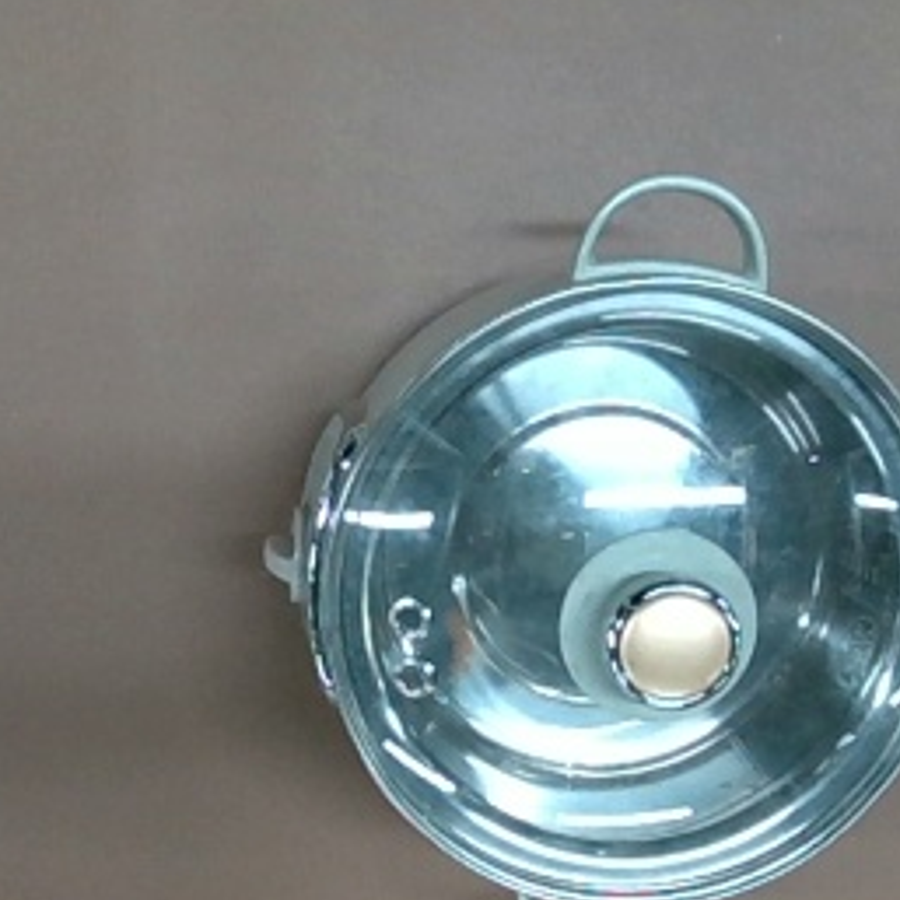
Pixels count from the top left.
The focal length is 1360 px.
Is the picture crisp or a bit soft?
A bit soft
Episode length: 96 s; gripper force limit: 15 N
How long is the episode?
96 s
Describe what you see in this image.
A round pot-like appliance with a clear lid, a knob on top and a pale green loop handle sits on a plain brownish surface, seen from above and cut off at the right edge.
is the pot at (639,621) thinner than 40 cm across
yep
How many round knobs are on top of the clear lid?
One
